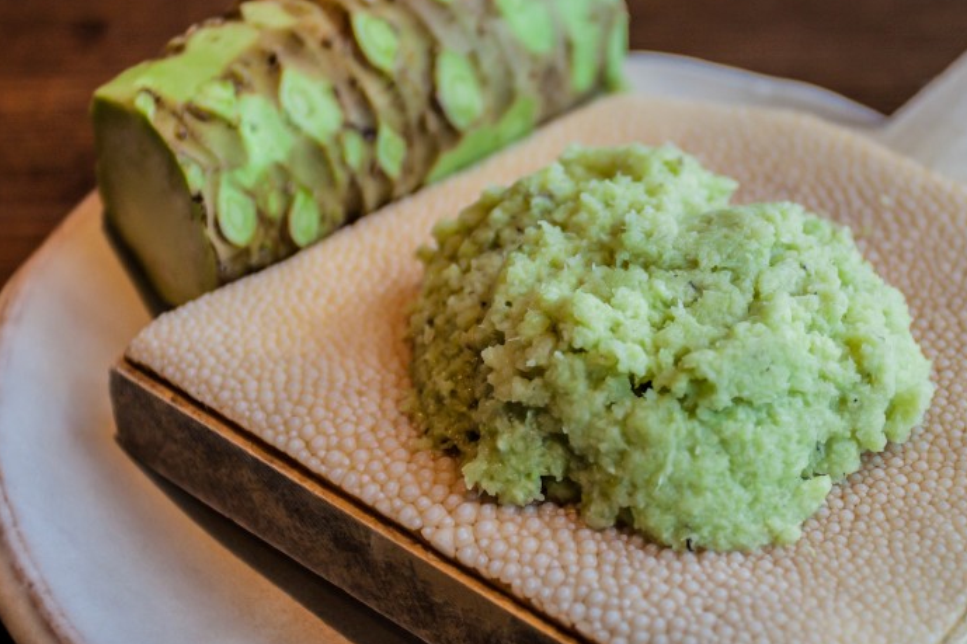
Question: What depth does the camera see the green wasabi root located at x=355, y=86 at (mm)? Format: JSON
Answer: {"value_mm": 283}

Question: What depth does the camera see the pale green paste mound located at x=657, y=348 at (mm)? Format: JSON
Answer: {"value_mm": 244}

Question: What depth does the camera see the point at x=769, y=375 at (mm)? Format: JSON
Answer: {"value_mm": 243}

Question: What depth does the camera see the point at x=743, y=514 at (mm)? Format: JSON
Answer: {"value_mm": 242}

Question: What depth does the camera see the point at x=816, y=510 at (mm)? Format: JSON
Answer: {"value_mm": 246}

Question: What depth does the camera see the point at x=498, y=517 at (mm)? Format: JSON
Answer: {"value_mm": 245}

